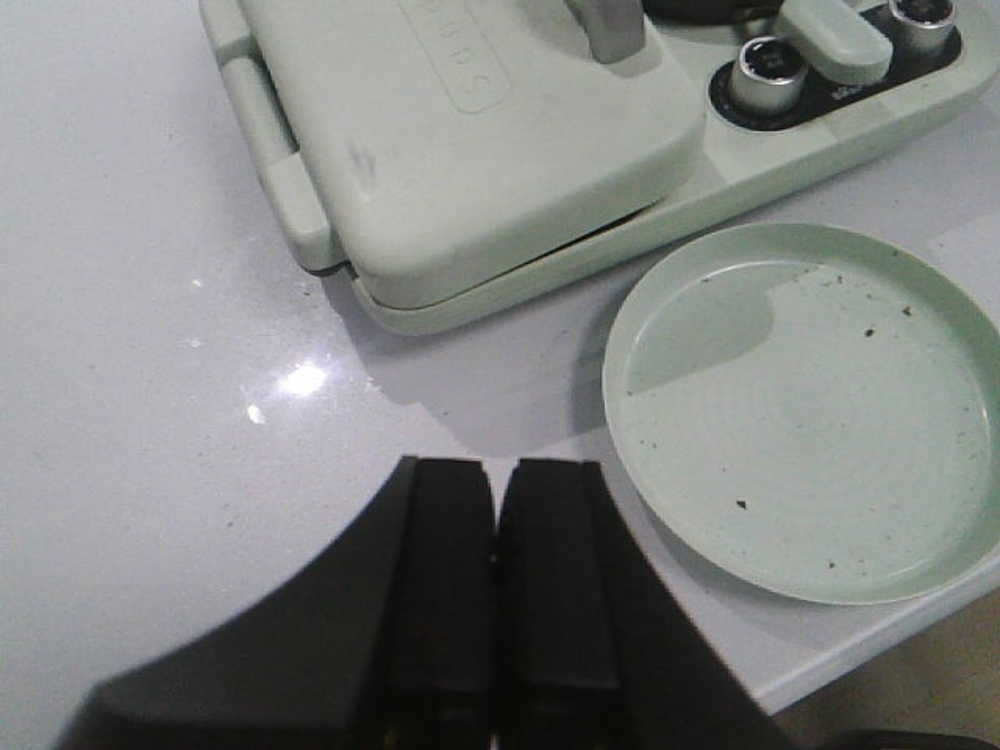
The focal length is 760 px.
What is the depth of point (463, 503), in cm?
9.9
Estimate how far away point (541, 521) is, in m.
0.094
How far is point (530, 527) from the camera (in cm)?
9.2
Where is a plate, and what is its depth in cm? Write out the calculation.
Position in the image: (803, 378)
Edges: (801, 225), (801, 597)
Size in pixels = 597 - 225 = 372 px
Actual size ≈ 18.1 cm
Distance from the camera = focal length × actual size / size in pixels = 760 × 18.1 / 372 = 37.0 cm
